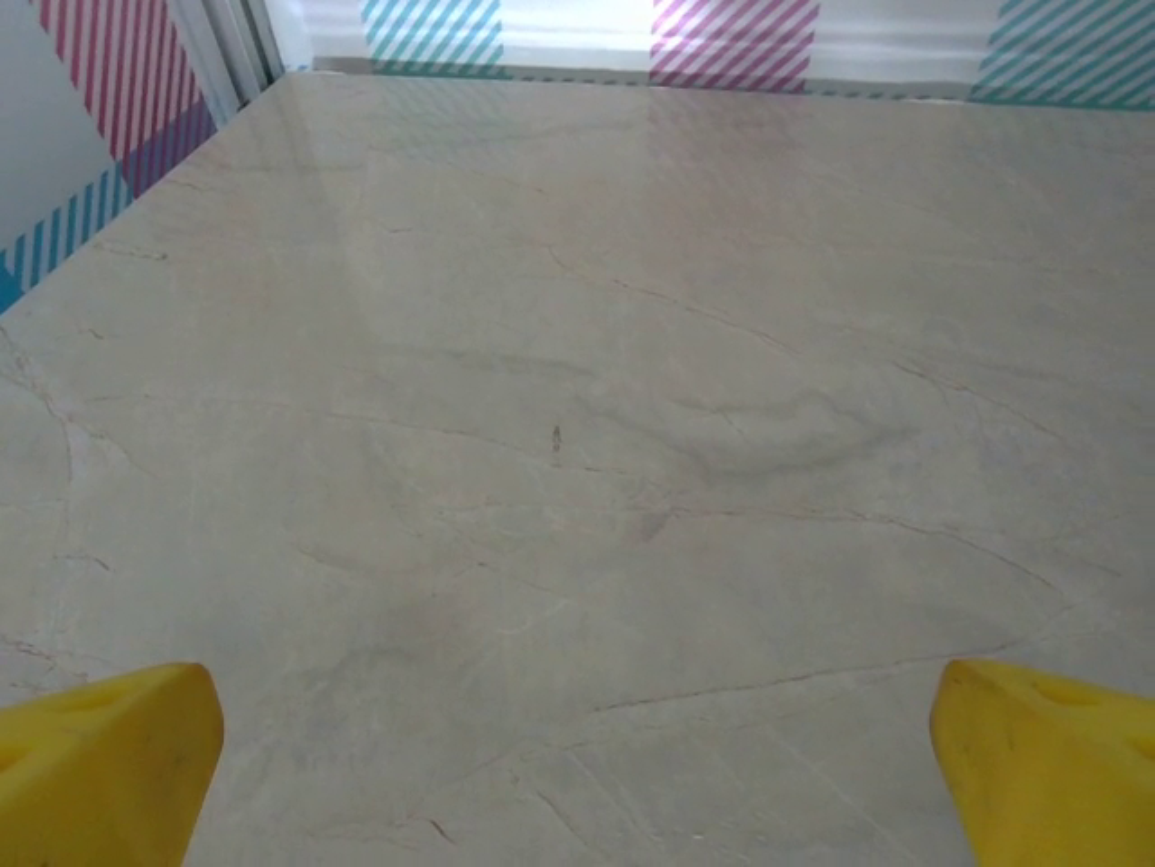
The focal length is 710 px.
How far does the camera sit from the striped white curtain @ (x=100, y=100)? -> 36.4 cm.
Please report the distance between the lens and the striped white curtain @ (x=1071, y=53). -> 35.8 cm.
